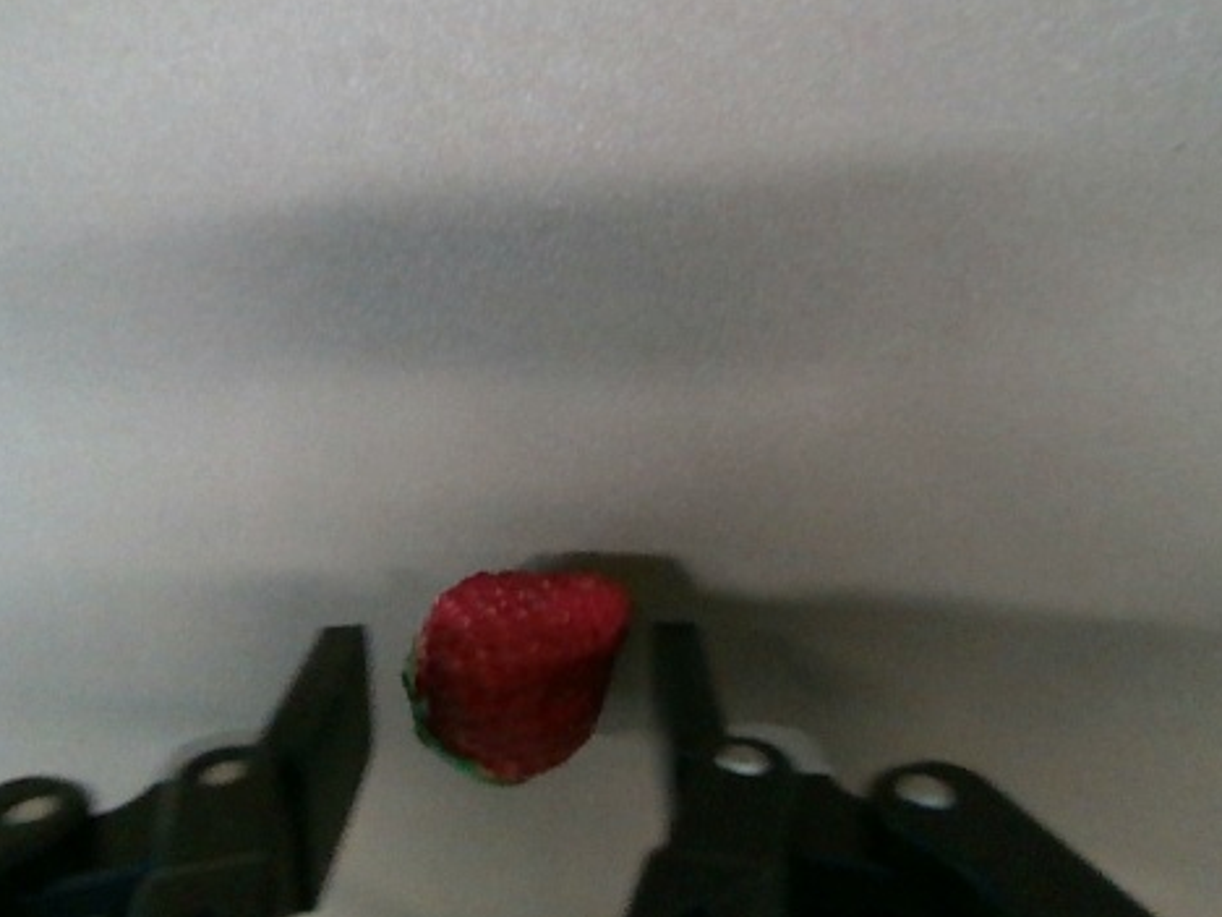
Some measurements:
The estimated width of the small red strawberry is 28 millimeters.
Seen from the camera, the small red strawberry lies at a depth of 144 millimeters.
